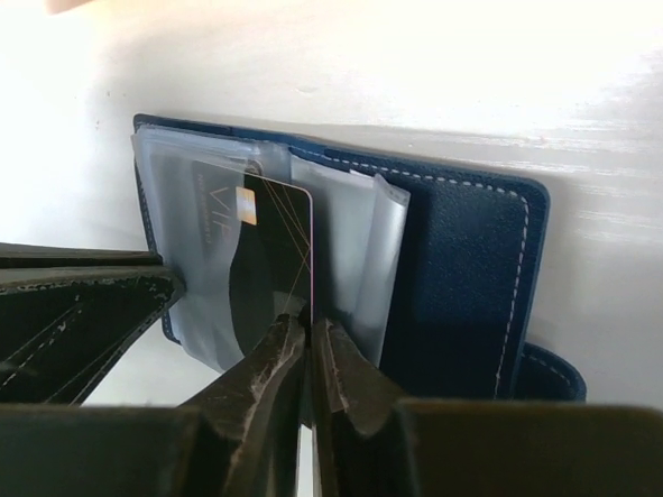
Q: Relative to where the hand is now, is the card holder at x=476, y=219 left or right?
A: right
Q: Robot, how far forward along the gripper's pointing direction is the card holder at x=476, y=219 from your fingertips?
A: about 5 millimetres
